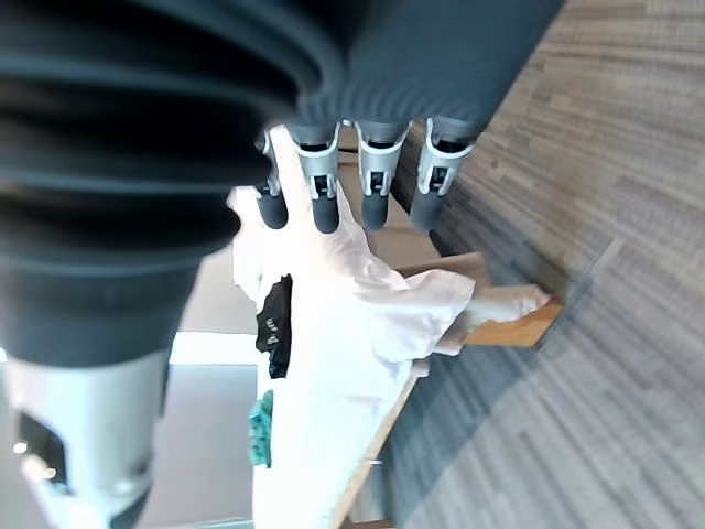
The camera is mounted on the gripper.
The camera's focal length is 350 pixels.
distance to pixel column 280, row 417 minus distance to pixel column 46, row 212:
88.0 centimetres
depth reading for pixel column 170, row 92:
5.5 centimetres
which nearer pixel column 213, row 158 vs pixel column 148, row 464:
Pixel column 213, row 158
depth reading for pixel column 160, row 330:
10.9 centimetres
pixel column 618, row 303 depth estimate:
65.3 centimetres
